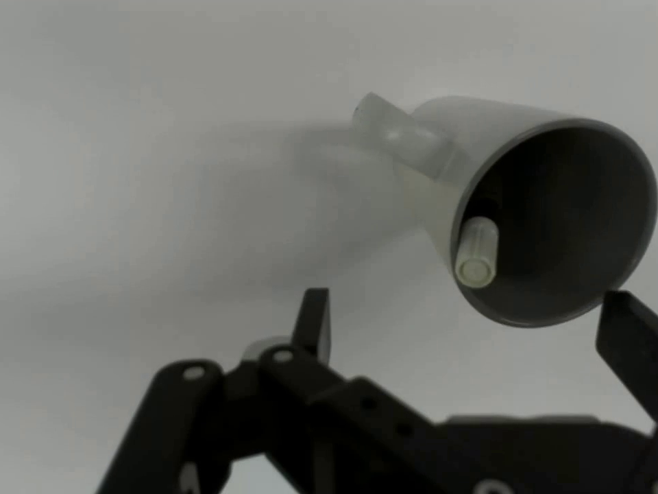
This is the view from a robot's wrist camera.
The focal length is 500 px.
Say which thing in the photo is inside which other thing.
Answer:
a pale cylinder inside the cup
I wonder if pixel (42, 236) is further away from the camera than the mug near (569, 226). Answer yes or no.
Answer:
yes
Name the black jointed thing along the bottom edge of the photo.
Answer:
a gripper
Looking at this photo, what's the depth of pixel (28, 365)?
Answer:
The depth is 322 mm.
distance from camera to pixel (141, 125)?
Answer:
The camera is 271 mm from pixel (141, 125).
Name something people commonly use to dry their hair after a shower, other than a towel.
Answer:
a hair dryer
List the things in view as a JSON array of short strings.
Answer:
["cup", "pale cylinder", "gripper", "pale surface"]
